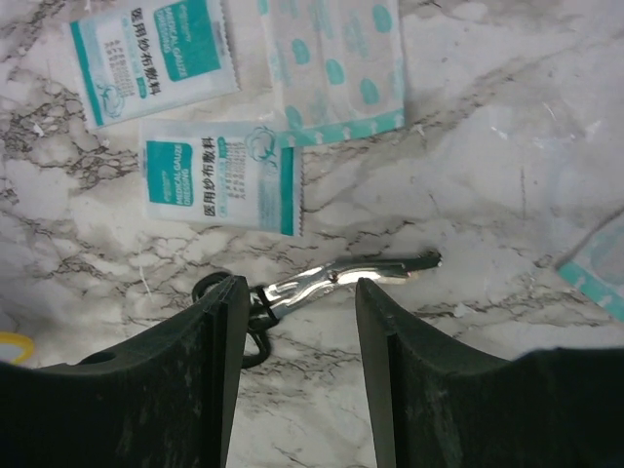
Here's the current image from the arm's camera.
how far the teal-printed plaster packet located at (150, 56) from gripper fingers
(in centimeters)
~15.6 cm
